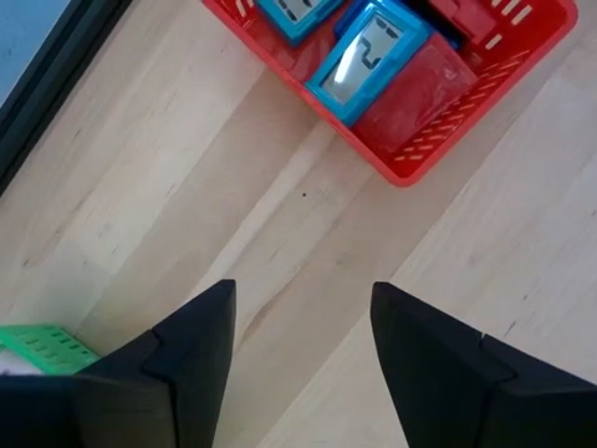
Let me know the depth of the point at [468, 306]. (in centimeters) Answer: 25.1 cm
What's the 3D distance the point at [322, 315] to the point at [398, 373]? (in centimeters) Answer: 16.7 cm
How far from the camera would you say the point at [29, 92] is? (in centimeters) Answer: 24.3 cm
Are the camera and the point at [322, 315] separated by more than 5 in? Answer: yes
